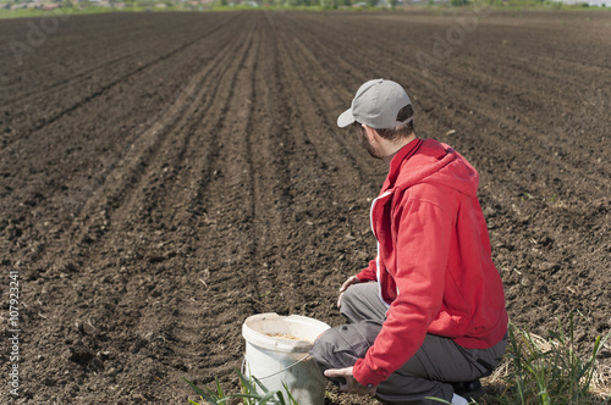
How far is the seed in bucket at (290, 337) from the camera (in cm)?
316.2
